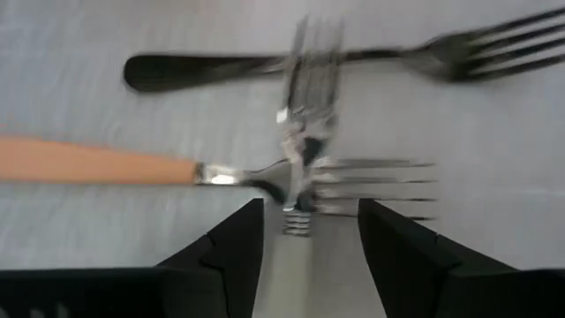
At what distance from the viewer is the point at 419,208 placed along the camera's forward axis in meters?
0.120

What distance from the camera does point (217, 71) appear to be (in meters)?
0.136

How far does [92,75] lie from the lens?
14.4cm

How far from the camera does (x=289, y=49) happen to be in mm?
135

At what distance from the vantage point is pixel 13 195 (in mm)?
136

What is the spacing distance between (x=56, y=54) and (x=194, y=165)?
10.0 centimetres

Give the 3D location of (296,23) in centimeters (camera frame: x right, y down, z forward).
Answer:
(0.5, -6.7, 13.8)

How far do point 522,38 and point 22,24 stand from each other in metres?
0.250

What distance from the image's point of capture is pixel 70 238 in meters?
0.131

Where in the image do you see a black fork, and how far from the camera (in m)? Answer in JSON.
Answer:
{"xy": [264, 65], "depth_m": 0.134}

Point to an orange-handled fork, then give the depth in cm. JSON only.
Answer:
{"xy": [97, 161], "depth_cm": 12.9}

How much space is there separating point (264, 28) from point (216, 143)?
6.1 centimetres

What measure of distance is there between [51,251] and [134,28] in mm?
115

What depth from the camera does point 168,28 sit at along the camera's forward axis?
144mm

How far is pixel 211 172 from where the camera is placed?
12.6 centimetres

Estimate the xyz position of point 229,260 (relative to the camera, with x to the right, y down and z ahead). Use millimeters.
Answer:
(-12, 22, 64)
